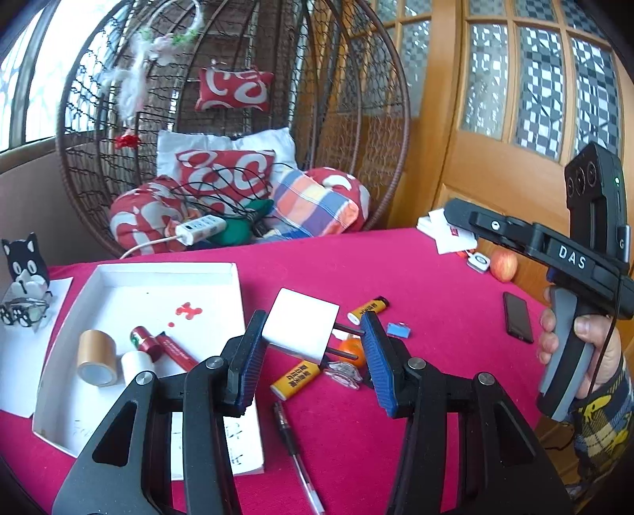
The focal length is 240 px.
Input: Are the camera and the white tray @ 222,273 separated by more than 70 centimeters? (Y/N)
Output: N
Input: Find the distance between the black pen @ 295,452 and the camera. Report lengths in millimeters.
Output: 176 millimeters
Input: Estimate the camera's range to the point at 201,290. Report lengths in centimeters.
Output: 36.3 centimeters
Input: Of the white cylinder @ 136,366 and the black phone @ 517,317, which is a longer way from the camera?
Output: the black phone
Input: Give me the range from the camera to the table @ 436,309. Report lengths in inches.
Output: 15.9 inches
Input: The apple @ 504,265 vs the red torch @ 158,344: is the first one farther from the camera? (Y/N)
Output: Y
